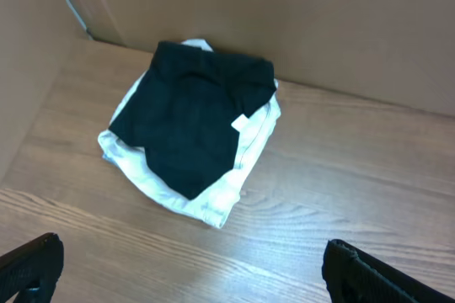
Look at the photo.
You're trying to reach the dark cloth at (202,87). Move left or right?
Right

Given the gripper's current pointing direction, how far ahead of the fingertips is the dark cloth at (202,87) (inches)? Spell it out.
Sixteen inches

